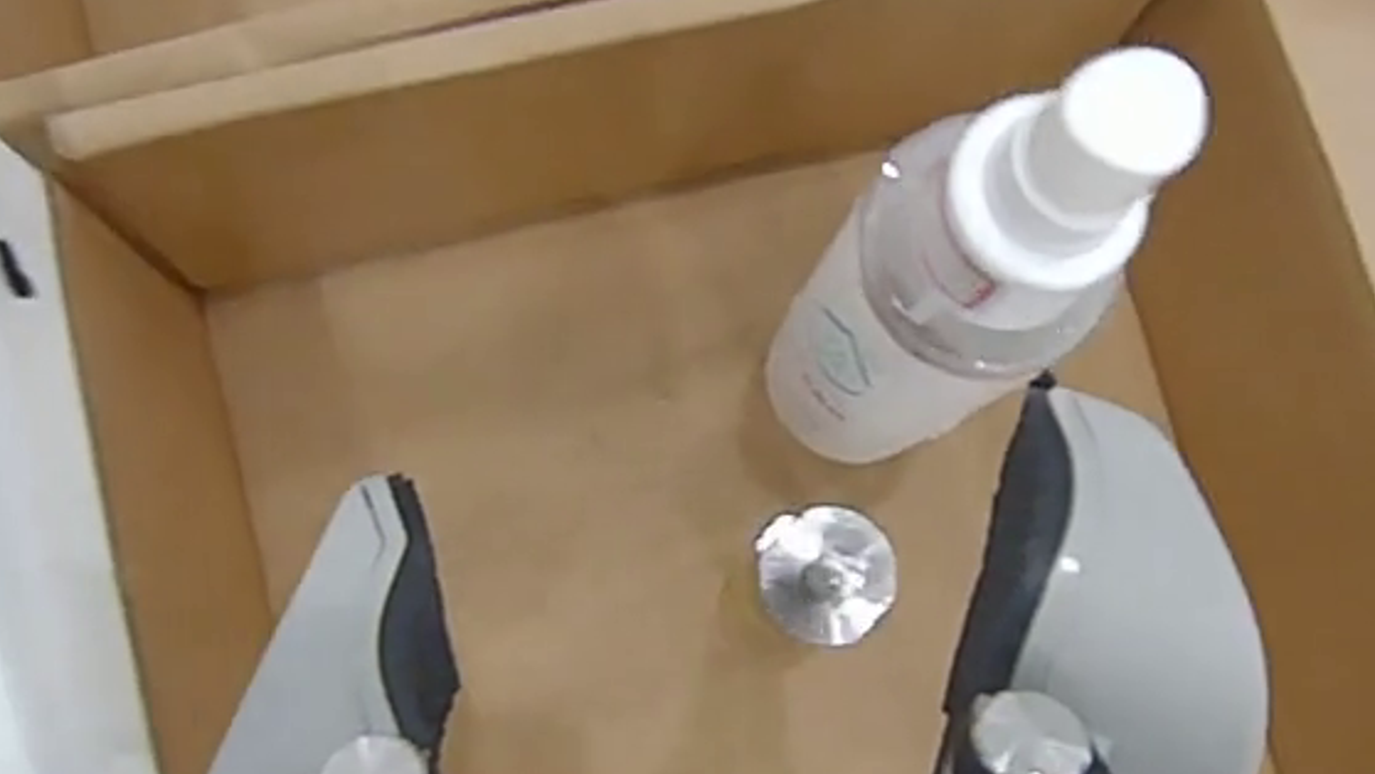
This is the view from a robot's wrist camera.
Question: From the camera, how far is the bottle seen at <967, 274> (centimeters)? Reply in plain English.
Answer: 15.5 cm.

